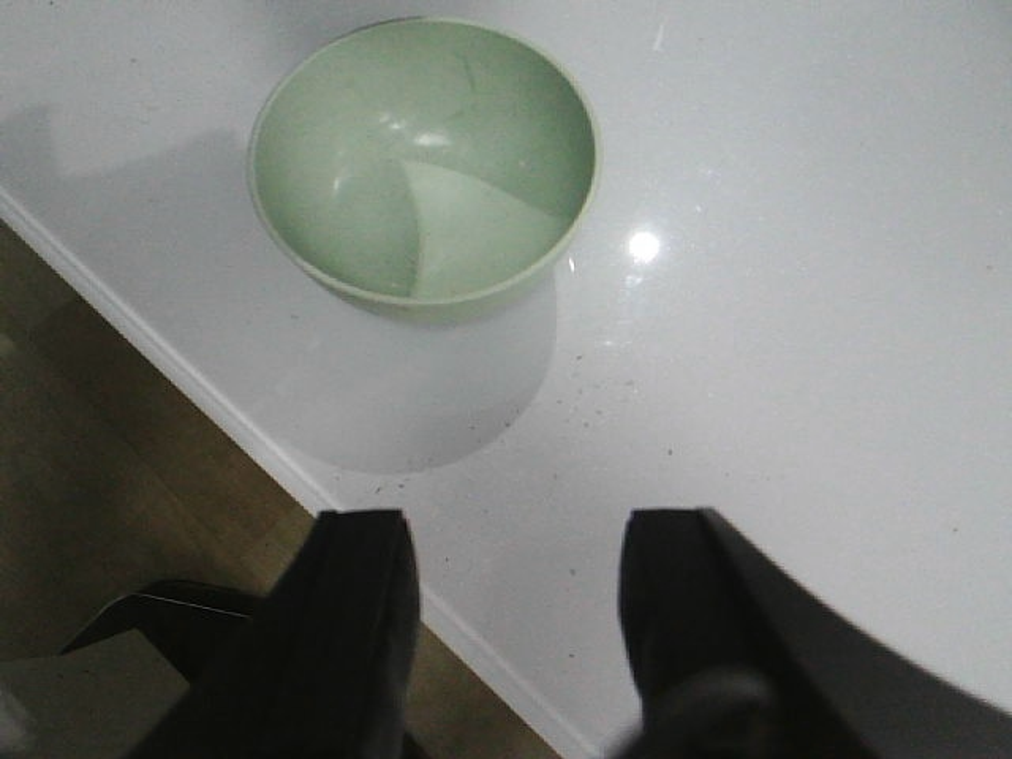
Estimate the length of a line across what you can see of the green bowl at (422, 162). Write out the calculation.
Physical span ~ 12.8 cm
Opposite edges: (249, 162), (595, 162)
Span in the image = 595 - 249 = 346 px
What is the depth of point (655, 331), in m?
0.327
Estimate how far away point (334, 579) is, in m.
0.093
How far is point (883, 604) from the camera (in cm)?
27.9
